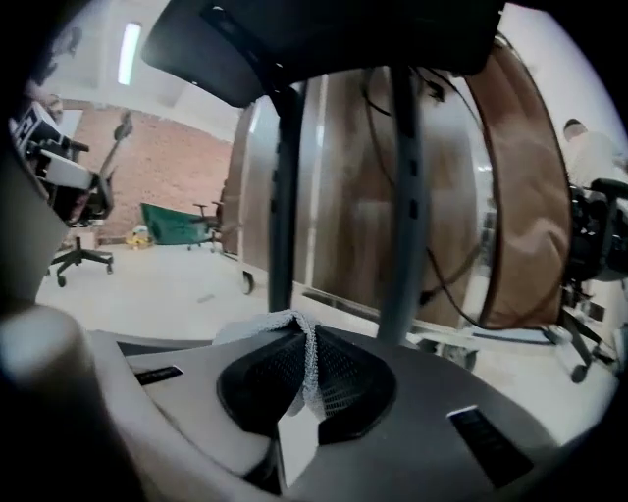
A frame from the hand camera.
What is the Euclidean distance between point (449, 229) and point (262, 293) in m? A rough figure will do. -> ~0.75 meters
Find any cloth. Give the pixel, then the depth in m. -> (312, 366), 0.09 meters
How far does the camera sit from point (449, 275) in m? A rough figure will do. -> ~0.21 meters
